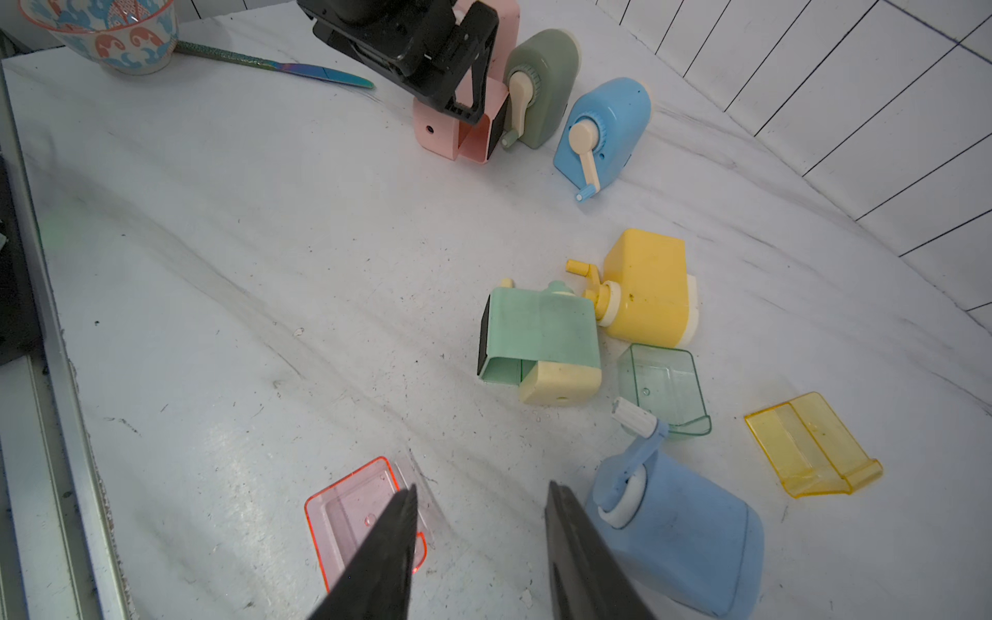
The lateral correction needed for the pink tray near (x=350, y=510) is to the left.
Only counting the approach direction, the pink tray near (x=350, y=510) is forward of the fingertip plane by 82 millimeters.
